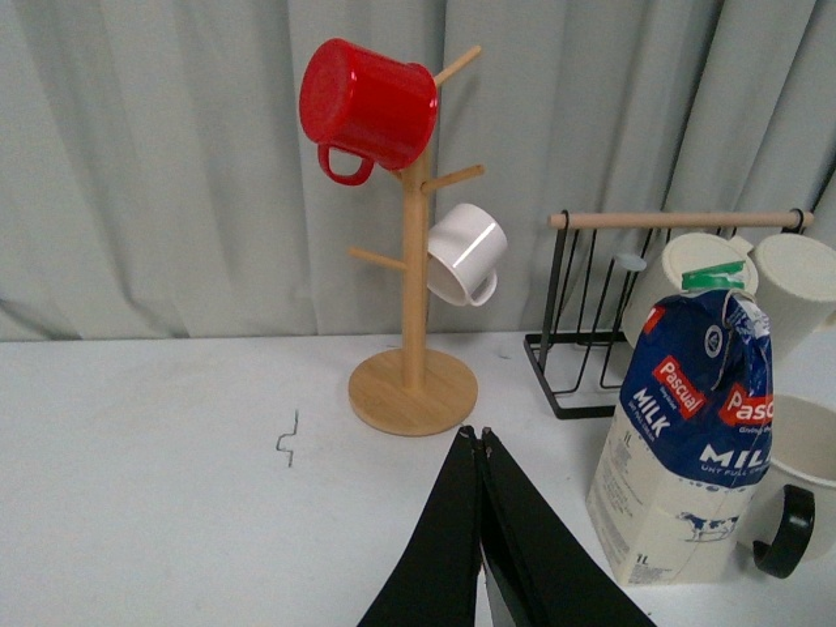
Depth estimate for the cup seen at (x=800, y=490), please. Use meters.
It's roughly 0.315 meters from the lens.

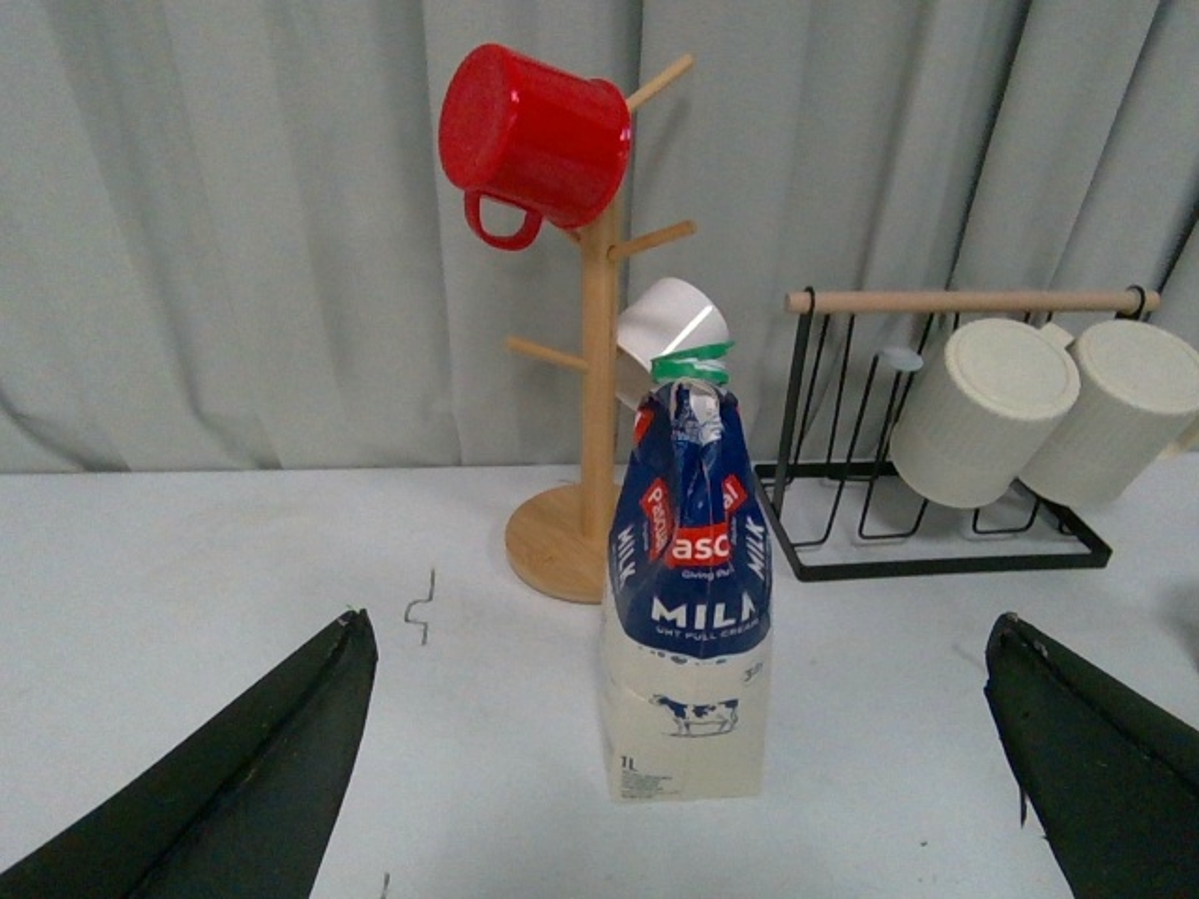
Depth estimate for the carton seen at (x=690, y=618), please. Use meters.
It's roughly 0.277 meters from the lens.

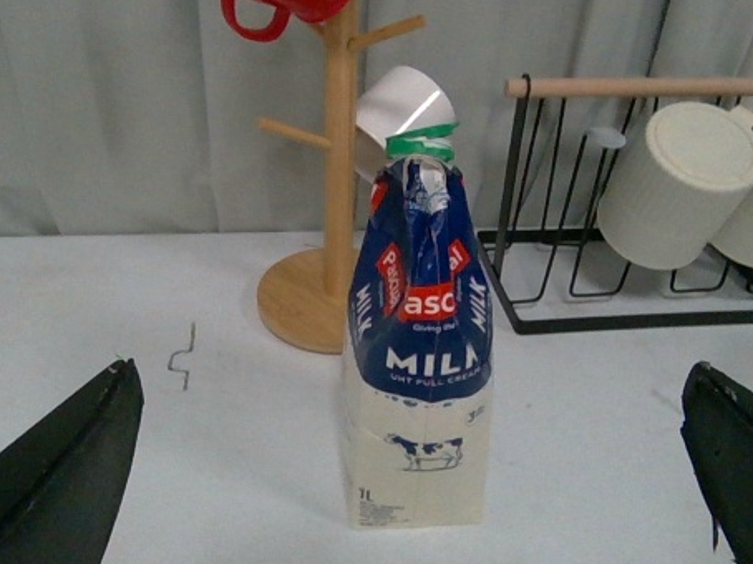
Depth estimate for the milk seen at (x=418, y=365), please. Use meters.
It's roughly 0.278 meters from the lens.

